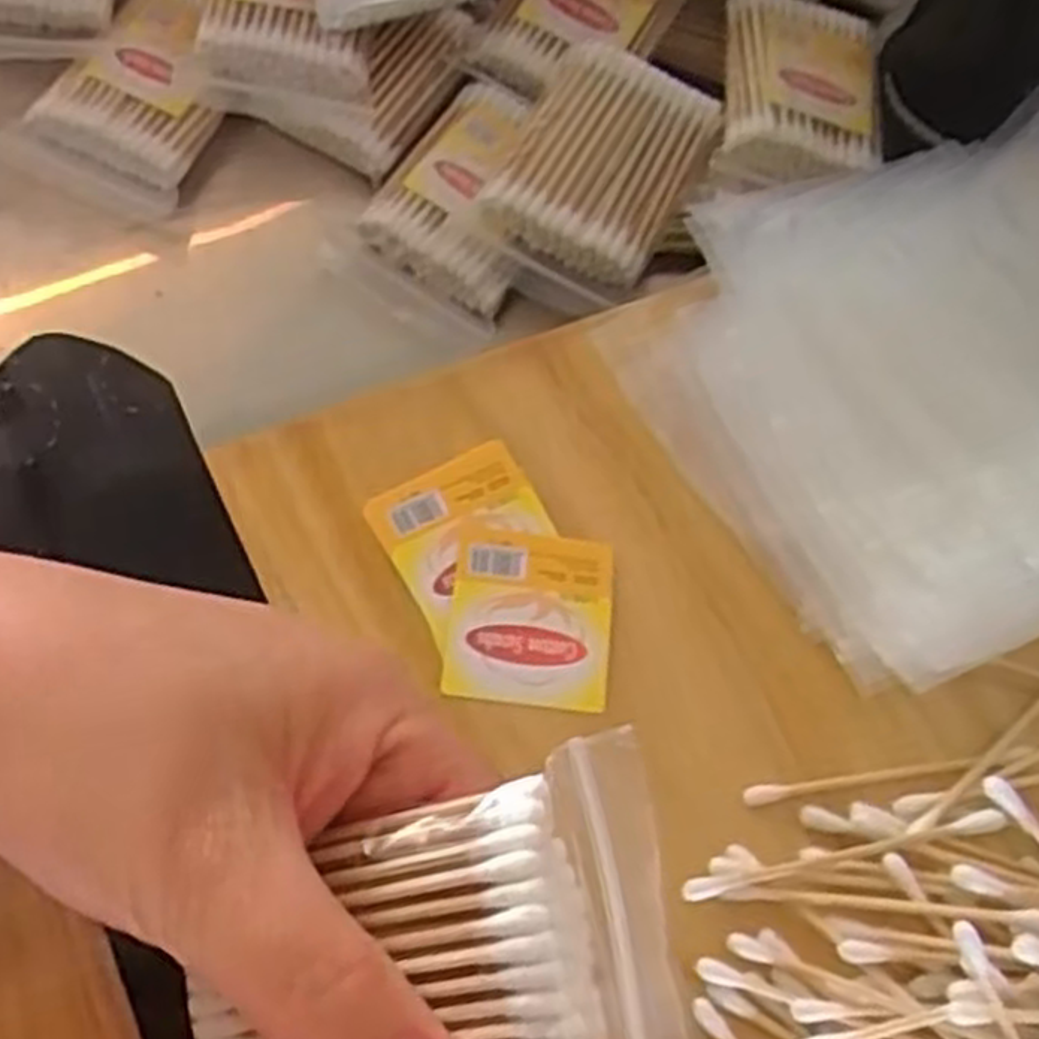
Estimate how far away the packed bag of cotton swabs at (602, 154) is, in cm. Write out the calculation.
Endpoints: (658, 69), (545, 264)
True size ≈ 7.5 cm
Size in the image = √((658 - 545)² + (264 - 69)²) = 225 px
Focal length ≈ 1120 px
Depth = focal length · true size / size in the image = 1120 · 7.5 / 225 = 37.3 cm
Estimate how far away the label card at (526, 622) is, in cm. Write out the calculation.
Endpoints: (524, 533), (524, 707)
True size ≈ 4.3 cm
Size in the image = 707 - 533 = 174 px
Depth = focal length · true size / size in the image = 1120 · 4.3 / 174 = 27.7 cm
